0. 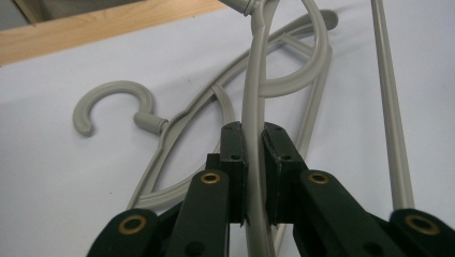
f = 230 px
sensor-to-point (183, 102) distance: 8.2 inches
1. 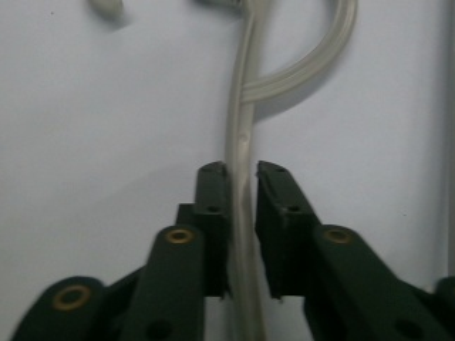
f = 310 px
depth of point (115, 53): 5.5 inches
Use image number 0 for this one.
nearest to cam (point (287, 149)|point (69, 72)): Point (287, 149)
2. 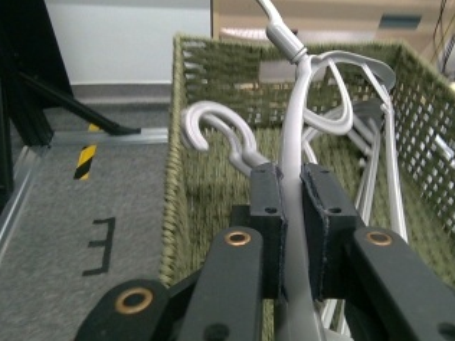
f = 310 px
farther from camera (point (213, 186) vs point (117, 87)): Point (117, 87)
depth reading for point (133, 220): 41.5 inches
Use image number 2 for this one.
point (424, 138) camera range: 12.3 inches
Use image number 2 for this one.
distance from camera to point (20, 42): 41.3 inches
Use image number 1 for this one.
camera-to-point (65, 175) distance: 4.6 inches
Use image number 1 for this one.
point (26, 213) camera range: 4.4 inches
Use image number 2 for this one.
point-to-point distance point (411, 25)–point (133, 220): 60.2 inches
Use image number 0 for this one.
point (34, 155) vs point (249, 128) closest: Point (249, 128)
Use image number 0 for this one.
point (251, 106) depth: 4.0 inches
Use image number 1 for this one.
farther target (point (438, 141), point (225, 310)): Point (438, 141)
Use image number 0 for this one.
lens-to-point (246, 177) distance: 3.2 inches
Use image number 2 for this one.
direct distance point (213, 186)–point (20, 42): 41.2 inches
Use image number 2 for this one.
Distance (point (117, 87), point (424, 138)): 54.2 inches
